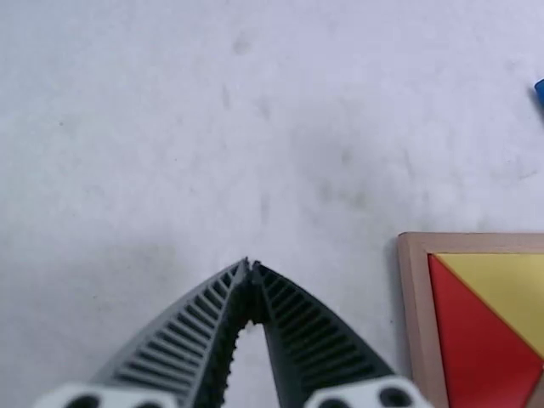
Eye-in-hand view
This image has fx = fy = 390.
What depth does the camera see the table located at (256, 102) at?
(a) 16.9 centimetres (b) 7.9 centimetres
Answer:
(a)
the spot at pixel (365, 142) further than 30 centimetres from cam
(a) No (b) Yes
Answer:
(a)
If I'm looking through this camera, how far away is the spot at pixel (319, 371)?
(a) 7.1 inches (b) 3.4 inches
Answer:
(b)
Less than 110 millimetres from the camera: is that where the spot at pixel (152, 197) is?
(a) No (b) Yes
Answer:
(a)
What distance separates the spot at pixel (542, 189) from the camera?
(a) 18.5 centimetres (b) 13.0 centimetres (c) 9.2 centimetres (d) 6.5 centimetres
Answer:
(a)
